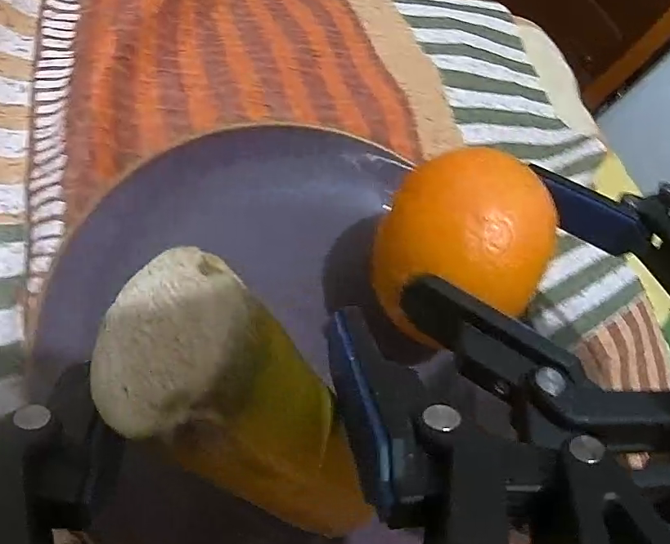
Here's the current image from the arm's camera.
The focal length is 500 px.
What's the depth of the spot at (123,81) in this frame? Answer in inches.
7.1 in.

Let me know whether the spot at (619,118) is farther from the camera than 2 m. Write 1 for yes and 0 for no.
0

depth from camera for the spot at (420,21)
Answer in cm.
28.8 cm.

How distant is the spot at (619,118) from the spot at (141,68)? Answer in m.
1.322 m.

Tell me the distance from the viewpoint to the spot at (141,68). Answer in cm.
18.9 cm.

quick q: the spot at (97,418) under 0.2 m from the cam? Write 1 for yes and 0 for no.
1

